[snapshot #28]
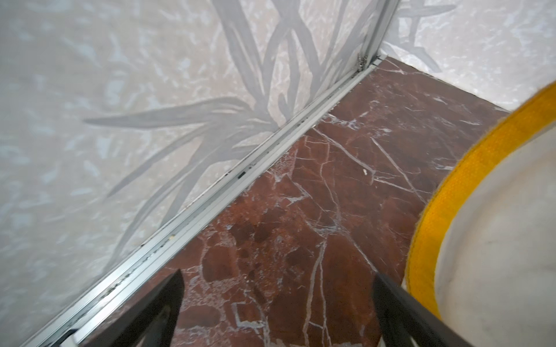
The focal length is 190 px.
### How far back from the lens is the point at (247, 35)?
7.9 inches

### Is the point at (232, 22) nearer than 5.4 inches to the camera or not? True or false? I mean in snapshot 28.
false

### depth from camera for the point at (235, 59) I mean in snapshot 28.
8.1 inches

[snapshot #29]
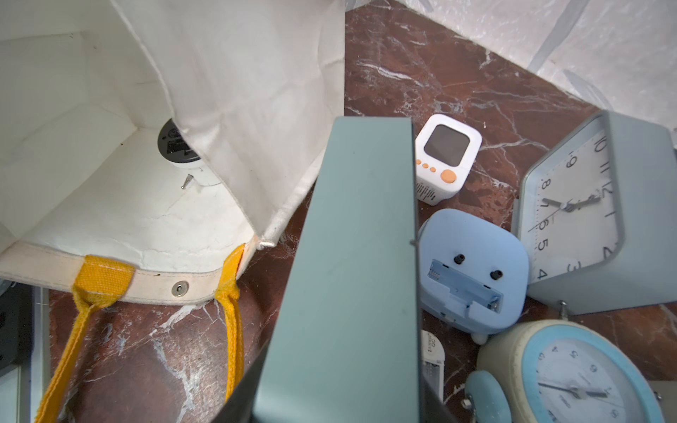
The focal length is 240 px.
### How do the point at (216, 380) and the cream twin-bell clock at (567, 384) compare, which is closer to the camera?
the cream twin-bell clock at (567, 384)

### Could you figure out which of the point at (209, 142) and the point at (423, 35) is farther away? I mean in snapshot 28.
the point at (423, 35)

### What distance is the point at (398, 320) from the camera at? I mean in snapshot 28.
2.9 inches

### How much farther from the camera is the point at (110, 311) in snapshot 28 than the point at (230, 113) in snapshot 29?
1.4 inches

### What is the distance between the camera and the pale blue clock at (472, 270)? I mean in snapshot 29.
7.9 inches

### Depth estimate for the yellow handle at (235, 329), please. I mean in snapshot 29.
7.3 inches

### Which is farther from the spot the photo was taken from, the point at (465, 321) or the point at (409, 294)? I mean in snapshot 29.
the point at (465, 321)

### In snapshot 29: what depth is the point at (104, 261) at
9.0 inches

